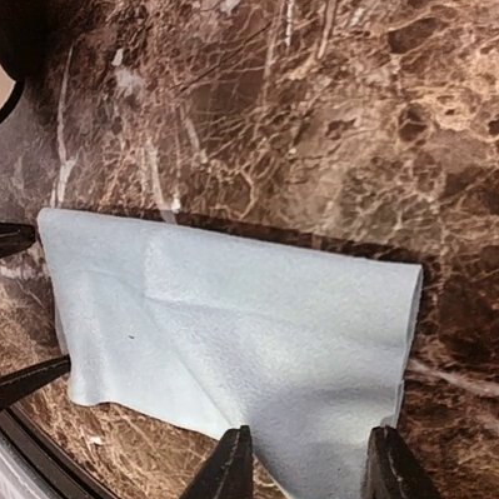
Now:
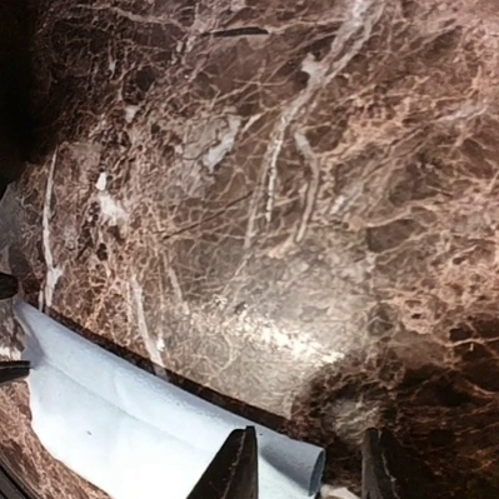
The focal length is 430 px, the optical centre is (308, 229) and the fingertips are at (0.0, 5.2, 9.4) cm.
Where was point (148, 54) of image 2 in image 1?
out of view
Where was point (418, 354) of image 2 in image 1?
[457, 155]
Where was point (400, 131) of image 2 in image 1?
out of view
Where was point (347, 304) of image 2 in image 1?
[375, 111]
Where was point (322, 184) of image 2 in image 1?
[340, 1]
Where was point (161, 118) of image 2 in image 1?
out of view
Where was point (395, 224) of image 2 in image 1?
[417, 24]
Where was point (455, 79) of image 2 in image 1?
out of view
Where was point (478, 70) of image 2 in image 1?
out of view
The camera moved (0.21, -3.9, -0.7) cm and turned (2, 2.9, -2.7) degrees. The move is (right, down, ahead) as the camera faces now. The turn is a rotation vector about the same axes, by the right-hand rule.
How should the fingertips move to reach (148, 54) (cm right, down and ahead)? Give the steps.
Match in image 1: out of view, so can't triangulate
Depth by eye ≈ 11.9 cm
Right of the camera ≈ -5.0 cm
Down from the camera ≈ -5.4 cm
From the fingertips = (right, down, depth) − fingertips = (-5.0, -5.4, 11.9) − (0.0, 5.2, 9.4) = (-5.0, -10.6, 2.5) cm
Between the fingers? no
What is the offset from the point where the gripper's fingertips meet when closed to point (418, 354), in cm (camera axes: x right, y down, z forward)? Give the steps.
Match in image 1: (457, 155)
Lens distortion: small
With the camera's turn undone = (457, 155) rotated by (-2, -2.9, 2.7) degrees = (435, 178)
Shift in y = 178 − 354 = -176 px
Pixels from centre = 178 − 229 = -51 px
Depth = (focal length × move down − pixels from centre × move ahead) ÷ shift = (430 × (-3.9) − (-51) × (-0.7)) ÷ (-176) = (-1677 − 35.7) ÷ (-176) = -1712.7 ÷ (-176) = 9.7 cm
Right of the camera ≈ 2.6 cm
Down from the camera ≈ 3.0 cm
From the fingertips = (right, down, depth) − fingertips = (2.6, 3.0, 9.7) − (0.0, 5.2, 9.4) = (2.6, -2.2, 0.3) cm
Between the fingers? maybe
